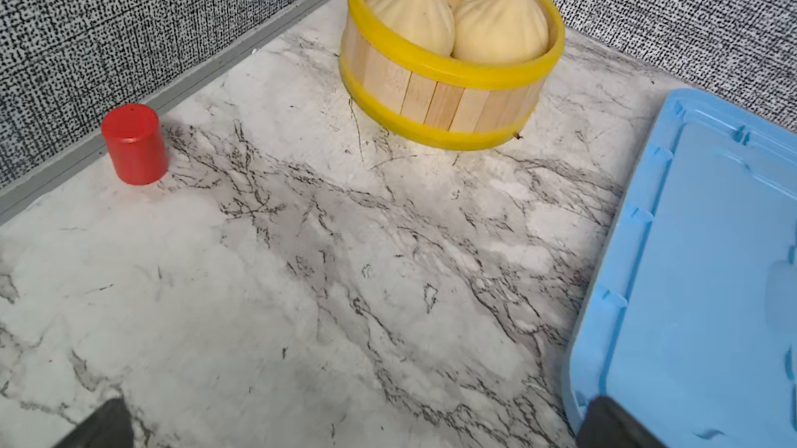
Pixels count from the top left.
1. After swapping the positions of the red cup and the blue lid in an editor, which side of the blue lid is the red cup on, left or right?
right
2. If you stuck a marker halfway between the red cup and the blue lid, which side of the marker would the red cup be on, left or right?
left
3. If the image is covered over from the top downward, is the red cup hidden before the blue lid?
yes
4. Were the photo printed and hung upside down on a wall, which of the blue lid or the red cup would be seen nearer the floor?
the red cup
